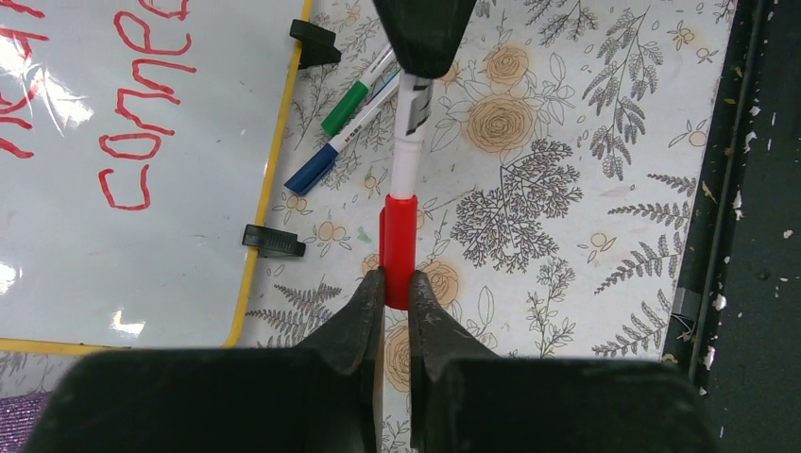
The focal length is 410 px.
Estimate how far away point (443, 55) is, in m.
0.104
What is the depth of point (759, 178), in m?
0.193
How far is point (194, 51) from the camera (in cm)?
25.5
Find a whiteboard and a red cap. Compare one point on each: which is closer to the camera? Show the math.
Whiteboard: at (137, 143), depth ≈ 23.2 cm
Red cap: at (399, 212), depth ≈ 13.3 cm
Comparison: 13.3 < 23.2
Answer: red cap
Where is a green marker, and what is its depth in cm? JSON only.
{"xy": [354, 96], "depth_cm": 27.8}
